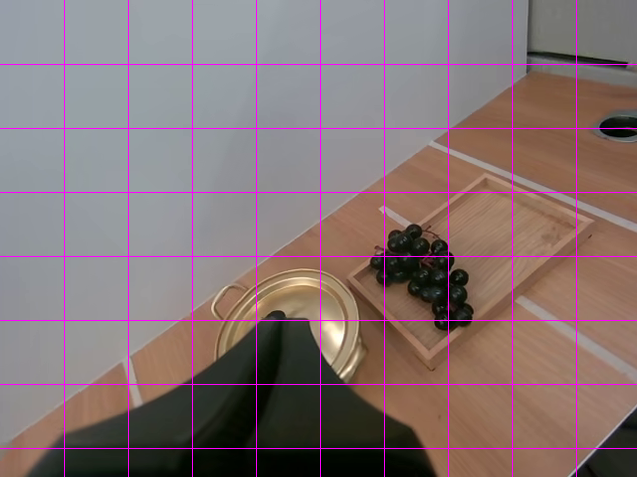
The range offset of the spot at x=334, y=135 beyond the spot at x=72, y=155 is 17.2 cm.
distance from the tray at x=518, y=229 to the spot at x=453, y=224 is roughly 8.2 cm
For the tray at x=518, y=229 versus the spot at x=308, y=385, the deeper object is the tray at x=518, y=229.
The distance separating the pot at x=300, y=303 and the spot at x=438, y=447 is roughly 20.2 cm.
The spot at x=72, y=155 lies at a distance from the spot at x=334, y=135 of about 33.8 cm.
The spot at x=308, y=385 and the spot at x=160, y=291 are 53.1 cm apart.
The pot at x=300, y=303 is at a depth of 45.0 cm.
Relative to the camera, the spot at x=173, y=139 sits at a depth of 45.8 cm.
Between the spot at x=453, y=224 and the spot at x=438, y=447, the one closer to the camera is the spot at x=438, y=447.
